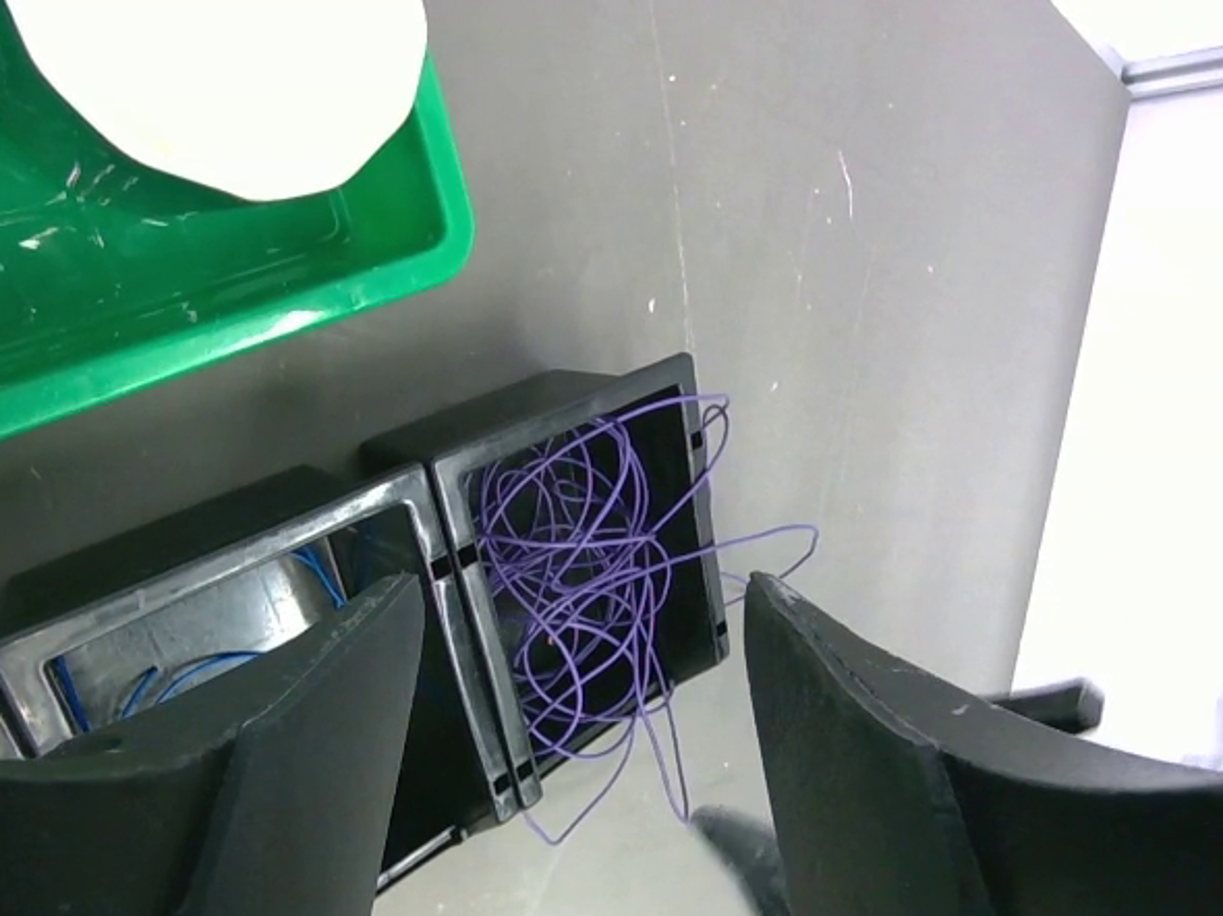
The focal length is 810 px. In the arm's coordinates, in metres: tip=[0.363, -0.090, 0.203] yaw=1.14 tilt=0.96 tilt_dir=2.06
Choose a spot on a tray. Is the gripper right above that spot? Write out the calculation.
Tray: at (71, 276)
Going straight down, the gripper lands at: (333, 512)
Error right in the image ≈ -0.049 m
Error up in the image ≈ 0.069 m
Image right, in the arm's axes = (cos(yaw), sin(yaw)) = (cos(1.14), sin(1.14)) = (0.418, 0.909)
Image up, in the arm's axes = (-sin(yaw), cos(yaw)) = (-0.909, 0.418)
Move = error right * image right + error up * image up = -0.049 * (0.418, 0.909) + 0.069 * (-0.909, 0.418) = (-0.083, -0.016) m
New position = tip + move = (0.363, -0.090) + (-0.083, -0.016) = (0.280, -0.106) m
Length of the move = sqrt((-0.083)^2 + (-0.016)^2) = 0.085 m
Lined up (within 0.02 m)? 0.085 >= 0.02, so no
